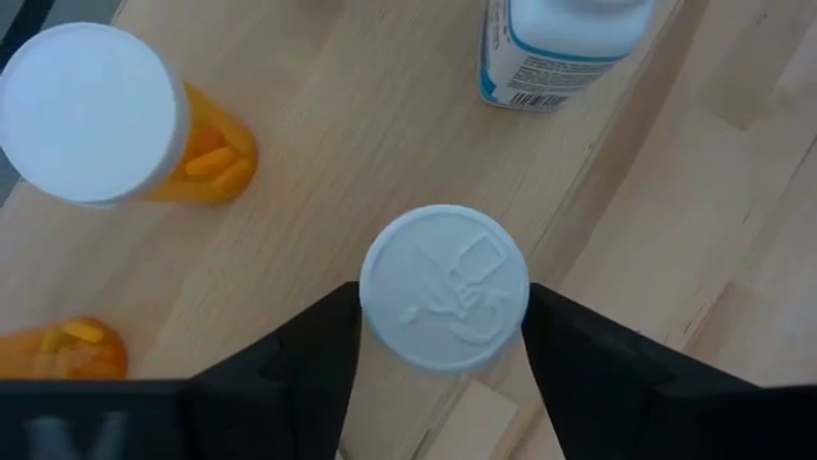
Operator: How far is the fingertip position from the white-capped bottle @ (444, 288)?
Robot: 2.3 cm
